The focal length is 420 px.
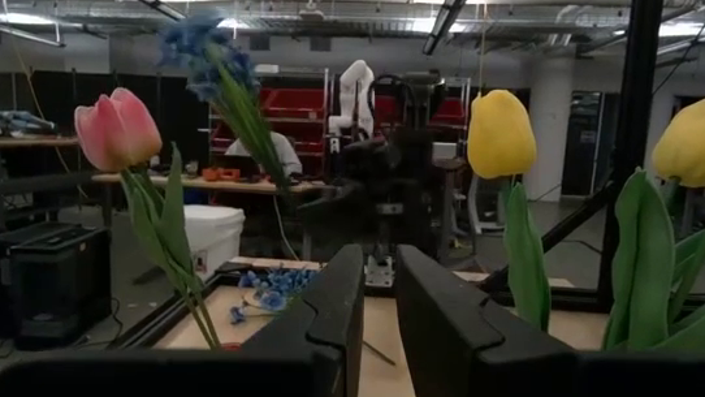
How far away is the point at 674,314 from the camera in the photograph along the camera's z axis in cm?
21.5

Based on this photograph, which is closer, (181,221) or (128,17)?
(181,221)

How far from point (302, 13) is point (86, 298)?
11.029ft

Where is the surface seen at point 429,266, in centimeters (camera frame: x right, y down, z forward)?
(1.7, 1.5, 9.2)

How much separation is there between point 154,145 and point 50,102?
192.86 inches

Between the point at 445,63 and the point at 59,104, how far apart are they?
13.586 ft

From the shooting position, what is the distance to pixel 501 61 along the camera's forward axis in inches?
195.52

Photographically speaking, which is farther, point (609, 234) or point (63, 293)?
point (63, 293)

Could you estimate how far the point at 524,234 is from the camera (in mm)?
215

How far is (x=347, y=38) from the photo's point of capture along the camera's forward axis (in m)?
4.857

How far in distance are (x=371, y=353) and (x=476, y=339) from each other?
56.7 cm

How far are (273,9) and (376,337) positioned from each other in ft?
14.201

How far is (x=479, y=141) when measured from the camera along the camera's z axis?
0.721 feet

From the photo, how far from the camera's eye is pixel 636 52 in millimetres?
683

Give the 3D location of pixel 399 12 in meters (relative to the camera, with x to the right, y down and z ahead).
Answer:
(0.488, -1.920, 4.318)

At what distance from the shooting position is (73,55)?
4550mm

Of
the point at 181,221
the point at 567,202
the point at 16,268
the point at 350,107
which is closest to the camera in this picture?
the point at 181,221

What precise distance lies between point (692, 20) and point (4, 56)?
6.941 m

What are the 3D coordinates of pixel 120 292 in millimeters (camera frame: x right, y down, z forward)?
(-1498, 604, 2683)

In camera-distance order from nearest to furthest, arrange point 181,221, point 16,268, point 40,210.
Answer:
point 181,221, point 16,268, point 40,210

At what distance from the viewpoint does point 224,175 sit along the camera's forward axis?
2955 millimetres

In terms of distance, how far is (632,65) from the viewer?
0.689 metres

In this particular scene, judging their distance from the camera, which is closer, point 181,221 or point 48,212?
point 181,221
